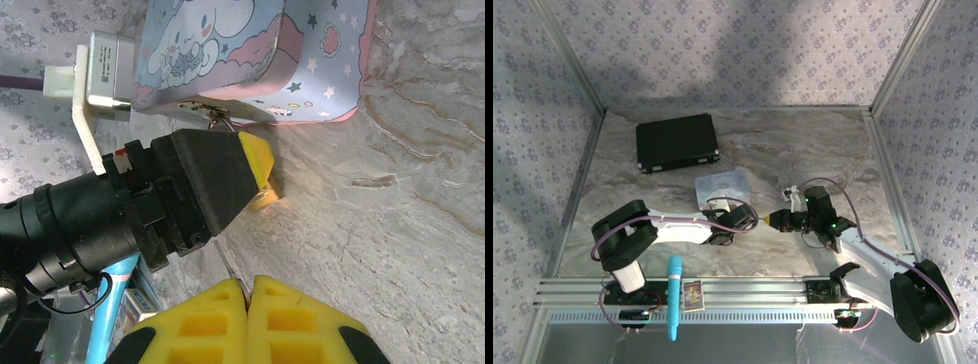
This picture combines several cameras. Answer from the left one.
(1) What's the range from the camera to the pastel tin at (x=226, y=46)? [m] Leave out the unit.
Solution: 0.149
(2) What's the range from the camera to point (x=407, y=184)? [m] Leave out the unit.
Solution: 0.145
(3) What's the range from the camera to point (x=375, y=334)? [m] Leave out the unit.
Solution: 0.146
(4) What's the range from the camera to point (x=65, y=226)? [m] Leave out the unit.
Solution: 0.149
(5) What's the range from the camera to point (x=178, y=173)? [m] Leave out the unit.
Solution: 0.155
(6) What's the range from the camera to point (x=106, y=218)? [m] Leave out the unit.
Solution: 0.154
